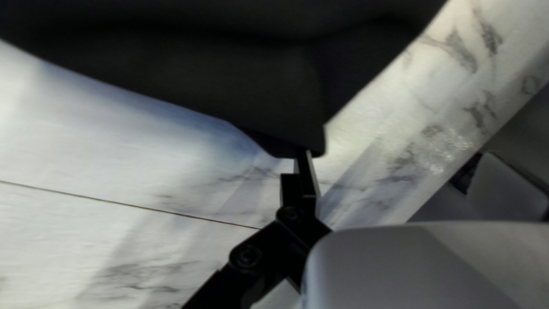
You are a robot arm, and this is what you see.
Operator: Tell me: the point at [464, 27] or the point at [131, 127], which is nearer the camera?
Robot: Going with the point at [131, 127].
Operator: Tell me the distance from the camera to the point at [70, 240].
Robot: Depth: 135 mm.
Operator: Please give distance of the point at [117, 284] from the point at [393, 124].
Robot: It comes to 209 mm.
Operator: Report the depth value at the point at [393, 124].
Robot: That's 225 mm.
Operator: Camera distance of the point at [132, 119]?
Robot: 116 mm from the camera.
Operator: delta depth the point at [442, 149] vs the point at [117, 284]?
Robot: Close to 138 mm.
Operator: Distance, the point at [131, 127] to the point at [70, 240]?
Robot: Close to 62 mm.
